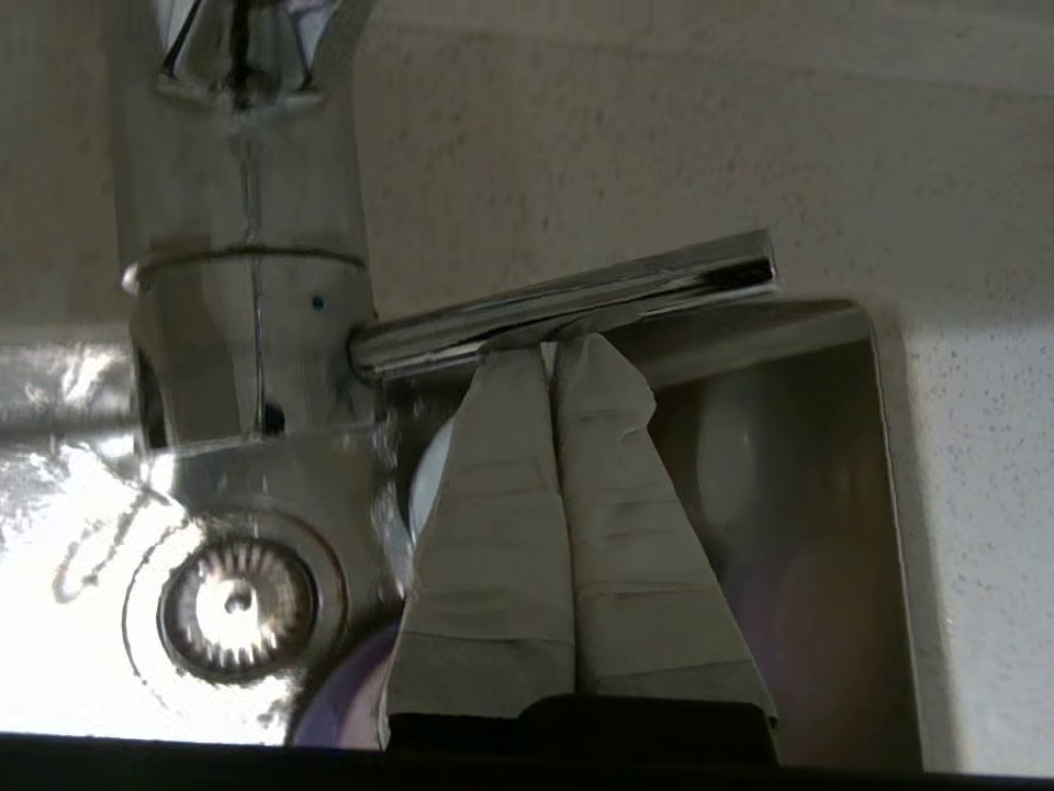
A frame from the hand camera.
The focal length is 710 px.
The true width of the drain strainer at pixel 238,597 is 8.0 cm.
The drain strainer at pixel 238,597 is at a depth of 39.0 cm.
